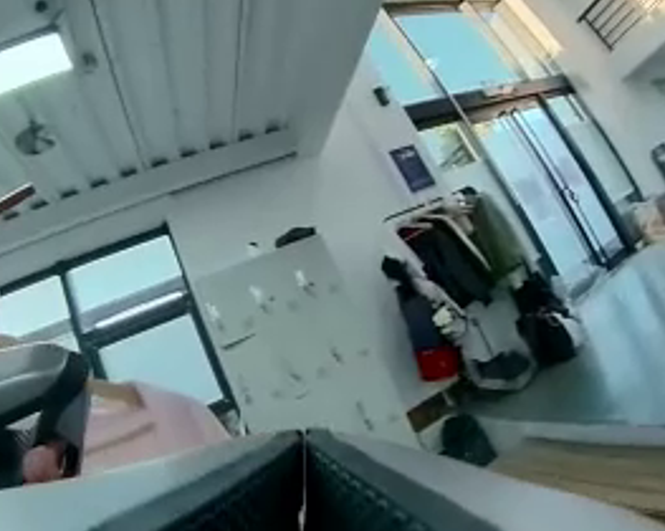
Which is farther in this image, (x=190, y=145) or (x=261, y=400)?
(x=190, y=145)

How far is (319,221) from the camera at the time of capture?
2.956m

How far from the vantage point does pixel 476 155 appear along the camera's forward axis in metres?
3.891

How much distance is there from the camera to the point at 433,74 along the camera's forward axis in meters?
4.055

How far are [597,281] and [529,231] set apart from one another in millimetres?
832

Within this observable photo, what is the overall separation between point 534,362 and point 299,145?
2.378 meters

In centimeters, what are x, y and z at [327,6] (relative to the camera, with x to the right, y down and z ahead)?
(-1.1, -140.7, 183.6)

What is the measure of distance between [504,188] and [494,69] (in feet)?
6.004

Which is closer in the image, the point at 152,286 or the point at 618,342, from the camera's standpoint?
the point at 618,342

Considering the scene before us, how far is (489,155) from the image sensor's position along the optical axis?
3.907 metres

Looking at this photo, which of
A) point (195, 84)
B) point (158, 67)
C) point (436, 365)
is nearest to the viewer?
point (158, 67)

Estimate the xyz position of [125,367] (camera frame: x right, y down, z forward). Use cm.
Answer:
(-152.5, 77.8, 259.4)

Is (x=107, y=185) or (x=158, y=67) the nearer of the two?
(x=158, y=67)

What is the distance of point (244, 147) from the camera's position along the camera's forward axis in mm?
2885

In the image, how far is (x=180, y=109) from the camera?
221.9 cm

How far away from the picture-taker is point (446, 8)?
463.0 cm

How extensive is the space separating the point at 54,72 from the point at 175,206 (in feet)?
5.462

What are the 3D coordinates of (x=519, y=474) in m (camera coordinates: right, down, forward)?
(0.912, 1.015, 1.675)

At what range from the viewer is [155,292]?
9.122 ft

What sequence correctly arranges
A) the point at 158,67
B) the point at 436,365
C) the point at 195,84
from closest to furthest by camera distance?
the point at 158,67, the point at 195,84, the point at 436,365

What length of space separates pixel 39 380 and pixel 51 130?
177.6 cm

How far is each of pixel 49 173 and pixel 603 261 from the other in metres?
5.229

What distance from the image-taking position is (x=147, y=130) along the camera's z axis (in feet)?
7.350
